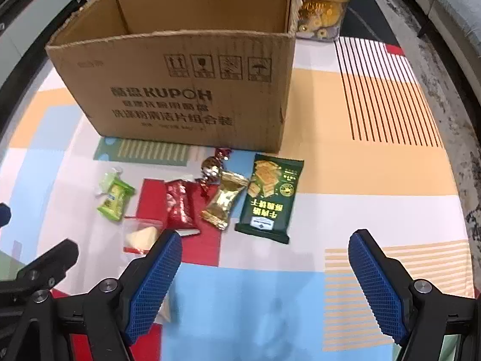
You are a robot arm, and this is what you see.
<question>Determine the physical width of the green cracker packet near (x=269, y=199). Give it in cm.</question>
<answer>4.7 cm</answer>
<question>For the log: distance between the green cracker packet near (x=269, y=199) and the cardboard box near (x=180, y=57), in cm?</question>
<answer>15.6 cm</answer>
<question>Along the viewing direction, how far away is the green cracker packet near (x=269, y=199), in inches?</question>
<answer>10.1 in</answer>
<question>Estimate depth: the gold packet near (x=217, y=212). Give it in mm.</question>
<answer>255 mm</answer>
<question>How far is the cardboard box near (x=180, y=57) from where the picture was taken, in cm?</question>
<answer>17.9 cm</answer>
